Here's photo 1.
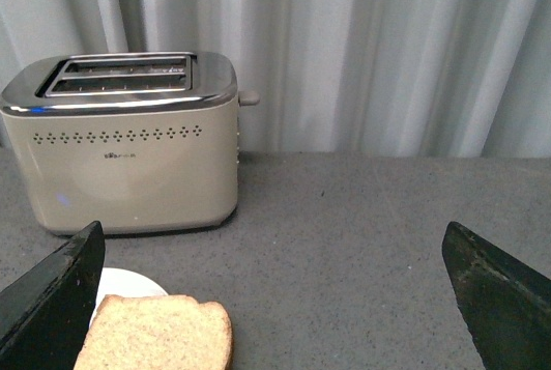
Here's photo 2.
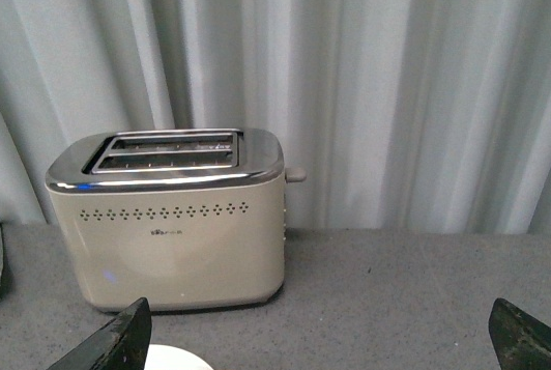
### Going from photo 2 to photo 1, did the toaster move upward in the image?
yes

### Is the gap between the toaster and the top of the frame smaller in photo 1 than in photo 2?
yes

